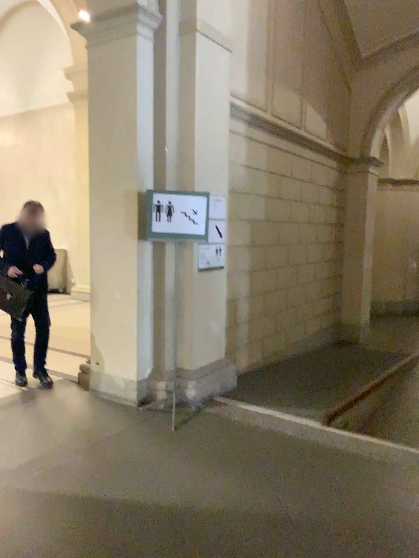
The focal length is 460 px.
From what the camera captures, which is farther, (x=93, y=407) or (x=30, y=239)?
(x=30, y=239)

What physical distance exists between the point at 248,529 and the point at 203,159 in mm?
2870

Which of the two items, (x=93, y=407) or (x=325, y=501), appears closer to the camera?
(x=325, y=501)

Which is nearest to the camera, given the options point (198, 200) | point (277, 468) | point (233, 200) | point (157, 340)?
point (277, 468)

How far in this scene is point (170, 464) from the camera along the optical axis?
9.86 feet

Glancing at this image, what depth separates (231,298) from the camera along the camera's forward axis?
486cm

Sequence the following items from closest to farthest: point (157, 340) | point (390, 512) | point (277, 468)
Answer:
point (390, 512)
point (277, 468)
point (157, 340)

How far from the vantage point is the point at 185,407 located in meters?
3.88

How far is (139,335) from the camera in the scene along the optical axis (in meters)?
3.97

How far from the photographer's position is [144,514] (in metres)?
2.47

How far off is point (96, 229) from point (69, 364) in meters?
1.71

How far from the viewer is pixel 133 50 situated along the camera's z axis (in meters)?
3.79

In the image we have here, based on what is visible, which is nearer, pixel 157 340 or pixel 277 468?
pixel 277 468

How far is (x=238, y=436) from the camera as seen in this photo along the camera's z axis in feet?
11.3

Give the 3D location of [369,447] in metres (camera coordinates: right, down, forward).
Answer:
(1.11, 1.19, 3.25)

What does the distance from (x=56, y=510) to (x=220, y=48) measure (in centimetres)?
377

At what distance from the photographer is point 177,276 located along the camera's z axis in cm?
395

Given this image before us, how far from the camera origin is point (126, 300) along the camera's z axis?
12.9ft

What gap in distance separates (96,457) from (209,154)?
2611 millimetres

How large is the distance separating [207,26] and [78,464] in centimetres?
360

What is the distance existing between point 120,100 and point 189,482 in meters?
2.95

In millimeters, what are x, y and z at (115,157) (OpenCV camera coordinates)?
(-787, -1002, 3859)

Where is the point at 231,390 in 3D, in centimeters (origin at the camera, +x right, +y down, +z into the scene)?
(20, 107, 440)
